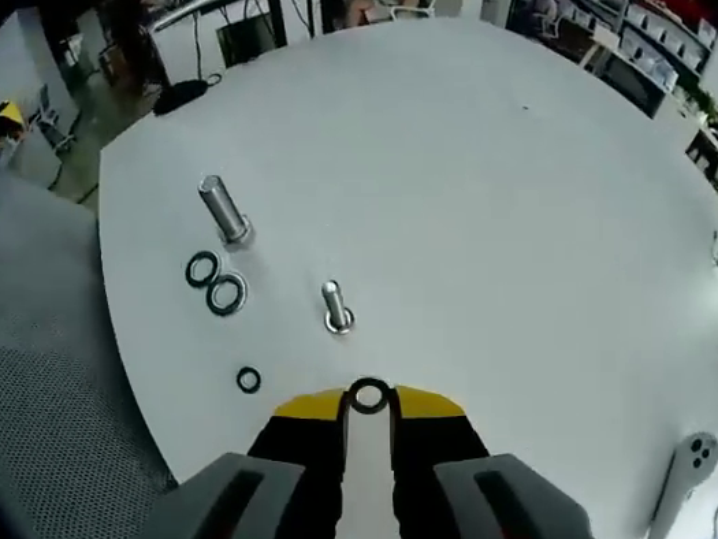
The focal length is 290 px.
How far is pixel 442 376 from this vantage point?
0.595ft

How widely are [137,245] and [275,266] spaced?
17.0 centimetres

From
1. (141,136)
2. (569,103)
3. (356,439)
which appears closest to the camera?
(356,439)

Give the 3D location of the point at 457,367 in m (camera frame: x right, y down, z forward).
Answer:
(0.068, 0.068, 0.184)

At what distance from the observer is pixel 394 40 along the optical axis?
1.575 ft

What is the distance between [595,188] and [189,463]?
1.660 feet

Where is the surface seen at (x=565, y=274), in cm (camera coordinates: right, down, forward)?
(18.7, 0.6, 21.3)

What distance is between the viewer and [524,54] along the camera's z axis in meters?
0.50

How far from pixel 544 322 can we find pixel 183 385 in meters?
0.28

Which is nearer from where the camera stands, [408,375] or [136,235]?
[408,375]

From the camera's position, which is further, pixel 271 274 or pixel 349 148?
pixel 349 148

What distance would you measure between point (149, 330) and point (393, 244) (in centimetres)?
22.3

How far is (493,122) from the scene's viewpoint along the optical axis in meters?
0.32

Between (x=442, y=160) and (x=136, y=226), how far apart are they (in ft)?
1.14

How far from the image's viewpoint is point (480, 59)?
44.1 centimetres

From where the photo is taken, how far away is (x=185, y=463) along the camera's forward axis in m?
0.15

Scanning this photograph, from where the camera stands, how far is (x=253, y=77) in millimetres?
403

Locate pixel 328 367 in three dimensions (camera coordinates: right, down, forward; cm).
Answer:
(-2.0, 6.6, 18.6)

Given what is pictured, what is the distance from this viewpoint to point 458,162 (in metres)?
0.28

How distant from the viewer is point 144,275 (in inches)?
8.74

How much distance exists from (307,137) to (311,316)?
20.9 cm

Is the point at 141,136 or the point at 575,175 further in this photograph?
the point at 141,136

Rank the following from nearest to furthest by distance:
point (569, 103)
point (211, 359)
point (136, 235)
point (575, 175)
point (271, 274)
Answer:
point (211, 359)
point (271, 274)
point (136, 235)
point (575, 175)
point (569, 103)
